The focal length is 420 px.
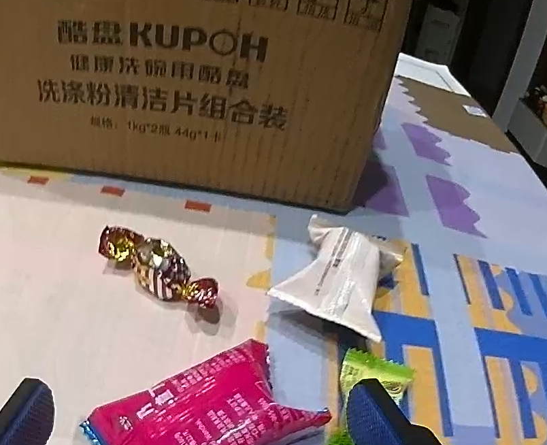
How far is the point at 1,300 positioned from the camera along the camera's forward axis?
0.512 ft

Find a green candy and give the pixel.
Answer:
[389,373]

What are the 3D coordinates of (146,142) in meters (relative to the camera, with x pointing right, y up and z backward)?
(-0.067, 0.044, -0.216)

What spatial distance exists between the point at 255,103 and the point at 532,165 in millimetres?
2362

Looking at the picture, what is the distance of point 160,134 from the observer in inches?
8.38

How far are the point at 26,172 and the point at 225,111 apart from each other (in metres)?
0.13

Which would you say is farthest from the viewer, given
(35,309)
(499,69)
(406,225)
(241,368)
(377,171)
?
(499,69)

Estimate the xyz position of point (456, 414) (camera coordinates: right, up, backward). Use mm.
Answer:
(85, -81, -160)

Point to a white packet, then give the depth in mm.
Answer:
[341,275], 173 mm

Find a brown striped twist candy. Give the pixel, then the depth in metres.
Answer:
[160, 265], 0.169 metres

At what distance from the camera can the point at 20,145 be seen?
0.711ft

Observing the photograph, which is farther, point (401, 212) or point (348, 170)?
point (401, 212)

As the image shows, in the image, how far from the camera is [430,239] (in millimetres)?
250

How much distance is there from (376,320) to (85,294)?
13.5 cm

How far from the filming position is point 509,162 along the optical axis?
0.38 meters

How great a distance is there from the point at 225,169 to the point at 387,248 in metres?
0.10

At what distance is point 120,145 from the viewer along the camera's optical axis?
21.8cm

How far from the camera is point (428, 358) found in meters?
0.18

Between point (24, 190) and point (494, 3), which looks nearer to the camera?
point (24, 190)

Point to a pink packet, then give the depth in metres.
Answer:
(205, 442), 0.108 metres

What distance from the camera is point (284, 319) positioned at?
18.3 centimetres
